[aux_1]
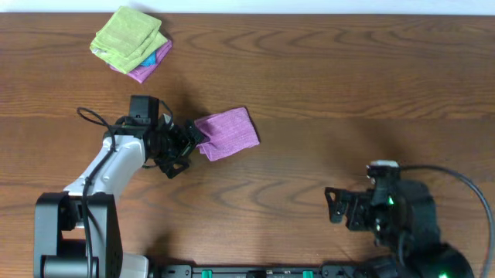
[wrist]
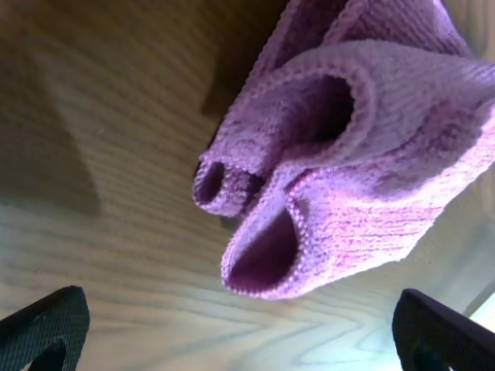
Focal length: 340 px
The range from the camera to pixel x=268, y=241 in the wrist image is 128 mm.
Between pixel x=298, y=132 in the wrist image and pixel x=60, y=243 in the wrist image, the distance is 86 mm.
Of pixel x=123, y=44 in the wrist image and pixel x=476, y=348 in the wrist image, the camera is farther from pixel x=123, y=44 in the wrist image.
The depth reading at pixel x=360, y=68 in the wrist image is 80 mm.
